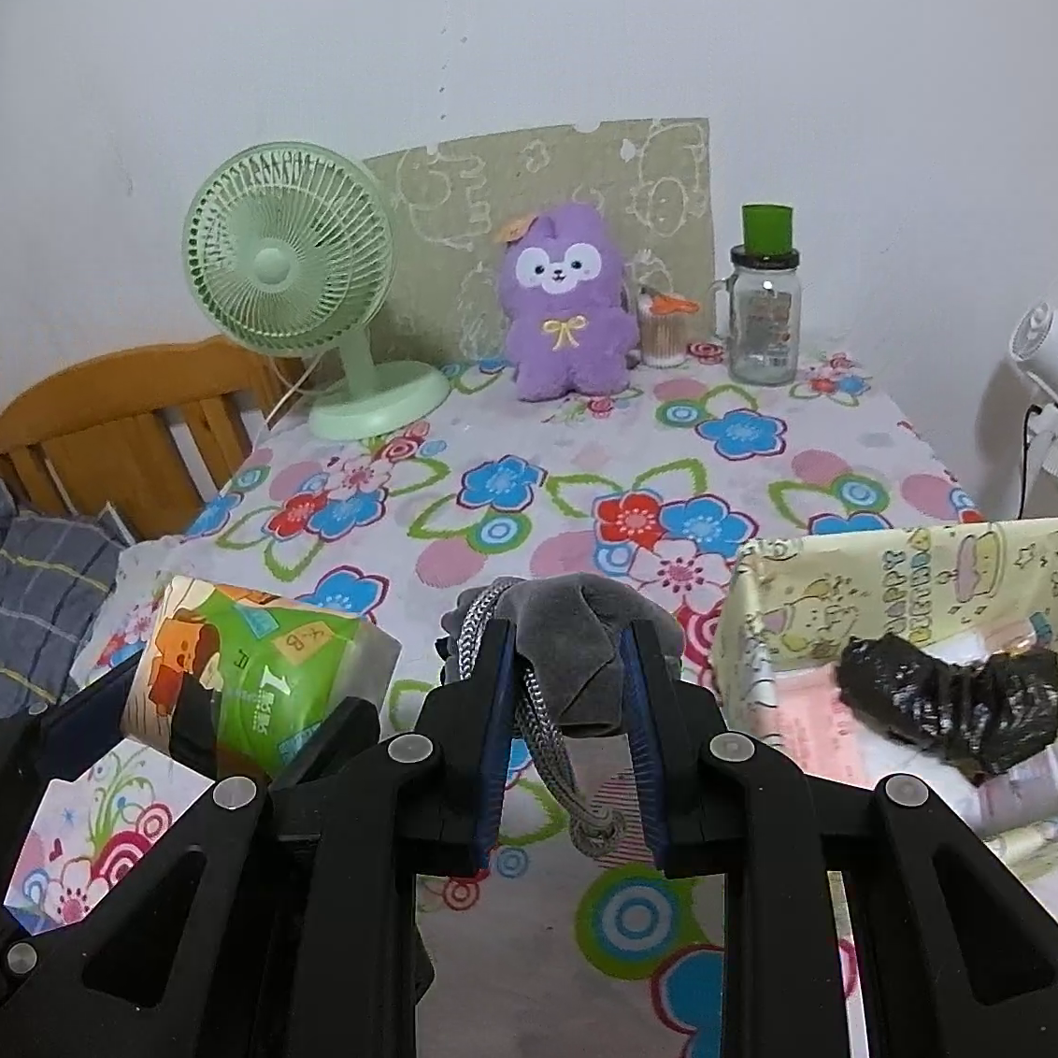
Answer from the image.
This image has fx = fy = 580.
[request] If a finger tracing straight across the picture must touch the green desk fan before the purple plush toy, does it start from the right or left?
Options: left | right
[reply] left
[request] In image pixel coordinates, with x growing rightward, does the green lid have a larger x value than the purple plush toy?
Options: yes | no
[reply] yes
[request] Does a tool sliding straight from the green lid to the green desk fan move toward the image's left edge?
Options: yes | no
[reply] yes
